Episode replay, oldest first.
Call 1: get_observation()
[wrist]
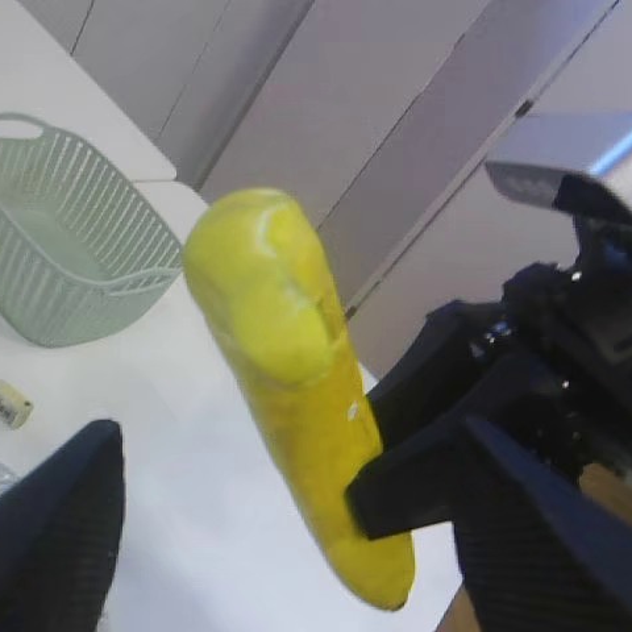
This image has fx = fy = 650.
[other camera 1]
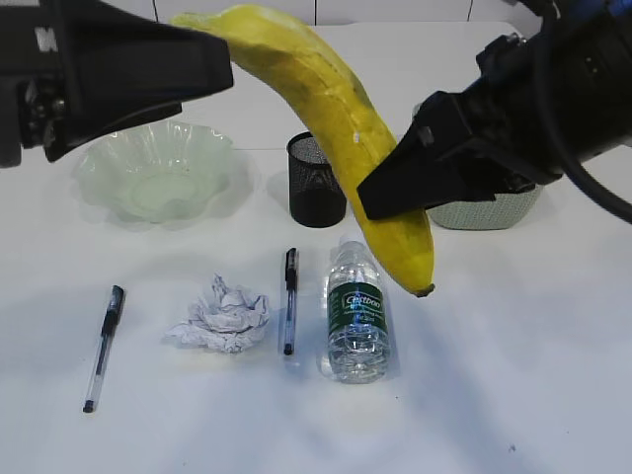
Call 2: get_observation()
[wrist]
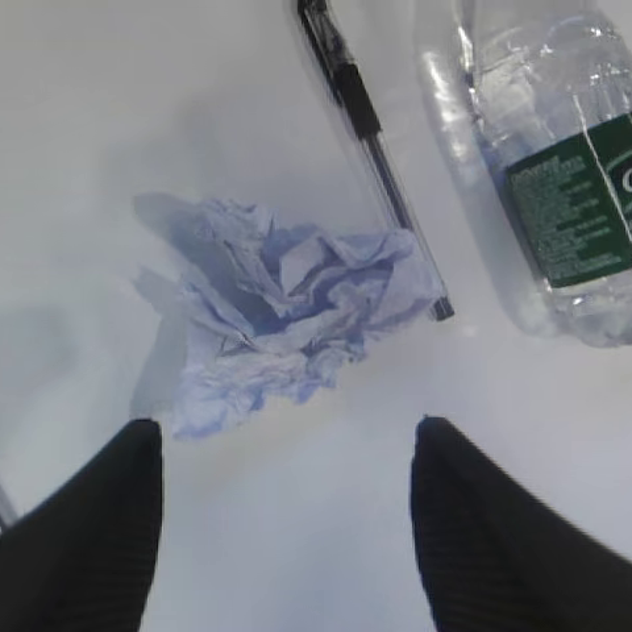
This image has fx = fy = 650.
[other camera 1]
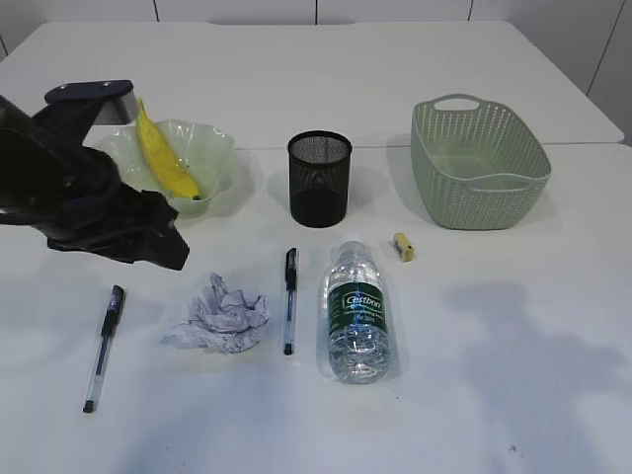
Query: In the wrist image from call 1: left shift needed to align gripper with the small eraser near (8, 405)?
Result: Yes
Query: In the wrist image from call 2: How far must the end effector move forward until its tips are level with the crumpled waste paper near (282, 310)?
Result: 11.4 centimetres
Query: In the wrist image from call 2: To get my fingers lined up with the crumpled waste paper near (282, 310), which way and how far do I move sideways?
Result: 0.1 centimetres left
